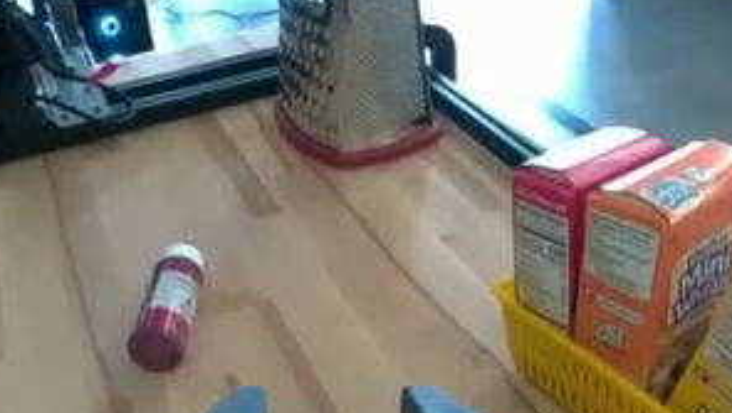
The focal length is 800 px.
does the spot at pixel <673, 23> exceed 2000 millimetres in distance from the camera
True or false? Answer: true
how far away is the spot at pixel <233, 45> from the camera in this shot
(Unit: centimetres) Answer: 87.9 centimetres
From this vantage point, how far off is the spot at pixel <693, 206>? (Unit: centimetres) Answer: 35.7 centimetres
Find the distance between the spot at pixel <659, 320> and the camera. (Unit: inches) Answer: 14.7 inches
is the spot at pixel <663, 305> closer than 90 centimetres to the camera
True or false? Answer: true
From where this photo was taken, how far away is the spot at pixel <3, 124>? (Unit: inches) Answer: 27.9 inches
